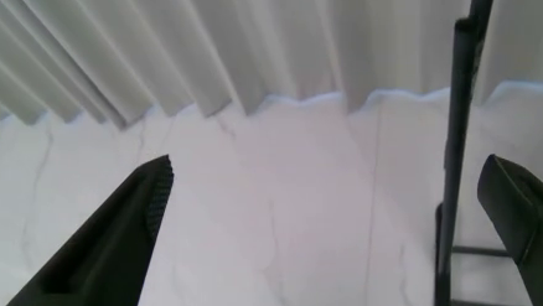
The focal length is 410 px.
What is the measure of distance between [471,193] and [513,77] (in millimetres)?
419

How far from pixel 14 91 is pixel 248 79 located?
3.130ft

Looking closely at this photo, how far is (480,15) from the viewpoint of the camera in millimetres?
433

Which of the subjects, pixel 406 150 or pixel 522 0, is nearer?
pixel 522 0

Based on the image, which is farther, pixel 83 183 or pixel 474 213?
pixel 83 183

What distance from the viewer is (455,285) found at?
94.5 cm

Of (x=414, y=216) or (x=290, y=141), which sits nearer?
(x=414, y=216)

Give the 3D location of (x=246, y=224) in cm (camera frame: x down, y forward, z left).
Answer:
(21.8, 119.7, 7.4)

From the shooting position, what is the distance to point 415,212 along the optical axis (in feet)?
3.533

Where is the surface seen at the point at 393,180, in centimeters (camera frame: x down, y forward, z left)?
(8.1, 115.0, -35.7)

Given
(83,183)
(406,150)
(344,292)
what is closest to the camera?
(344,292)

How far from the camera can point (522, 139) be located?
113.1cm

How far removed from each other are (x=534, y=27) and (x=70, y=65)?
4.587 ft

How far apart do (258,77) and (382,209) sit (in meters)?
0.610

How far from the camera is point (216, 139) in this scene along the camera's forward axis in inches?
56.29

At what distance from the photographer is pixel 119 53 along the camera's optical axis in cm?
130.7

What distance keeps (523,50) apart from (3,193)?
6.008ft

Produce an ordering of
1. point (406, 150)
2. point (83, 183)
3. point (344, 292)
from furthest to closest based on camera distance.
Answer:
point (83, 183) → point (406, 150) → point (344, 292)

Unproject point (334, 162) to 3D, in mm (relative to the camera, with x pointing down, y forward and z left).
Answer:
(33, 1238, -196)

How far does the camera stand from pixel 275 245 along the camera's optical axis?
112.9cm

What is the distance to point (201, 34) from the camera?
1240 millimetres

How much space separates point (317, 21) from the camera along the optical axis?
3.877 ft

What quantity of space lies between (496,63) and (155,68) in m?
1.063
